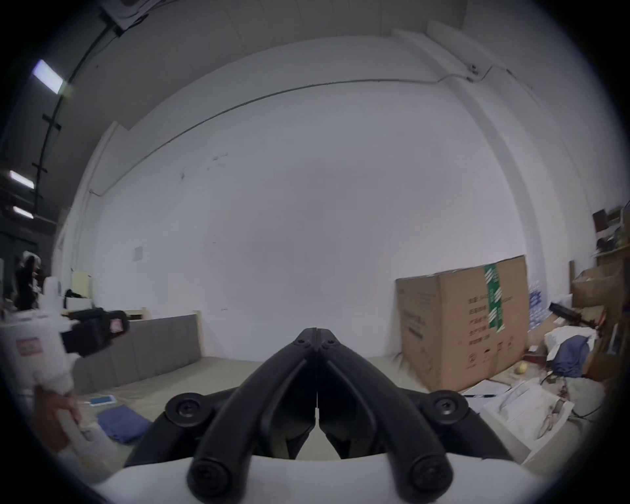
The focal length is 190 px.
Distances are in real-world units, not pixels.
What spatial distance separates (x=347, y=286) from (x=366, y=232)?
1.283 ft

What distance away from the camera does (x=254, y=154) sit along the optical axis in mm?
1534

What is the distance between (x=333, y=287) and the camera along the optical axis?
1214 millimetres

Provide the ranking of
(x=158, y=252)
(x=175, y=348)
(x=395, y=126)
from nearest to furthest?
(x=175, y=348) < (x=395, y=126) < (x=158, y=252)

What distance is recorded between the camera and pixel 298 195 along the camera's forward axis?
137.9cm

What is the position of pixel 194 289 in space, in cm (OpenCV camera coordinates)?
(-102.8, 32.2, 136.9)

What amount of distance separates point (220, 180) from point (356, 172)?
1227mm

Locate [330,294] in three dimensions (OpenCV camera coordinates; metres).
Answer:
(0.106, 0.281, 1.208)

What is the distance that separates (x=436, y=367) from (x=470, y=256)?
0.993m

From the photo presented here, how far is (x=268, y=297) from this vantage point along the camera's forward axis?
1262 mm

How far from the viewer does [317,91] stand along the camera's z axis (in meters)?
1.611

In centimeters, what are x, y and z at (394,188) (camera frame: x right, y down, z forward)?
(60.9, -48.7, 127.9)

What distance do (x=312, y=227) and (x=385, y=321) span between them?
0.821 m

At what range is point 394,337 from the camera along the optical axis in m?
1.091

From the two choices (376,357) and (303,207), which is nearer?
(376,357)

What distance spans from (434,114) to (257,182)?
1990 millimetres

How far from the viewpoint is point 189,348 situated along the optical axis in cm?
107.1

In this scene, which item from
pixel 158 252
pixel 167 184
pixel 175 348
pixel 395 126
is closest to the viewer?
pixel 175 348

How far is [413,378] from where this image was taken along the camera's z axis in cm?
68.0

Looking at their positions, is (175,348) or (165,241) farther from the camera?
(165,241)

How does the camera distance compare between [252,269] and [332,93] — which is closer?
[252,269]

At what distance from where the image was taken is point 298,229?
132.7 centimetres

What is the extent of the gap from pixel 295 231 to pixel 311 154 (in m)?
0.693
